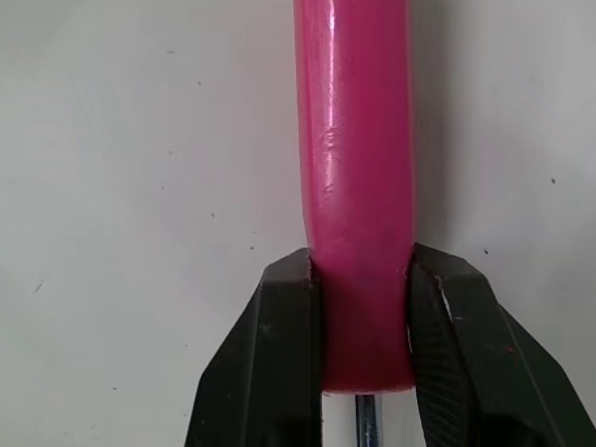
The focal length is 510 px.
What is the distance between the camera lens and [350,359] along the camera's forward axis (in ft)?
0.285

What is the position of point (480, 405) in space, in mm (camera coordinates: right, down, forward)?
(21, 21, 59)

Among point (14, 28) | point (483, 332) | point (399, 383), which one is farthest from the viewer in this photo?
point (14, 28)

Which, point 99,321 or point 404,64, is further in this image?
point 99,321

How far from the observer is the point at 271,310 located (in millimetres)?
72

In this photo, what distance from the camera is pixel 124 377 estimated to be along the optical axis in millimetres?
107

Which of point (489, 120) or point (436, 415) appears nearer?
point (436, 415)

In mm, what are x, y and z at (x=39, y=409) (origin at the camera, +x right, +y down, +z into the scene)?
(-54, 39, 108)

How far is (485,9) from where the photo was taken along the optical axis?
10.2 centimetres

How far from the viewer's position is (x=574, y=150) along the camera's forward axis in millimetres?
102

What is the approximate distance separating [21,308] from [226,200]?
49 mm

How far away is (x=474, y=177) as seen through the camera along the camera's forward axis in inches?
4.00

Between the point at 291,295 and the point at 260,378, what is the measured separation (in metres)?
0.015

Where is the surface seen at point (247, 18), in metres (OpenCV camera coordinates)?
(-0.010, -0.041, 0.104)

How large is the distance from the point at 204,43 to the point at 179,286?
0.163 feet

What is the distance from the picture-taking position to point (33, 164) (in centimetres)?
10.8

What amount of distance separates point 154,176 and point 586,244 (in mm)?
89

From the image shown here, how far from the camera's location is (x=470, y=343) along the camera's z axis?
0.065 m

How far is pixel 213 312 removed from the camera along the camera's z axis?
10.5 cm

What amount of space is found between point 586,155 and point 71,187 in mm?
106

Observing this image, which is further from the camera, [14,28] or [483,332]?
[14,28]

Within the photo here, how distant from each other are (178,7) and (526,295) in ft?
0.301

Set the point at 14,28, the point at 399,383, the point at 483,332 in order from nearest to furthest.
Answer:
the point at 483,332 → the point at 399,383 → the point at 14,28
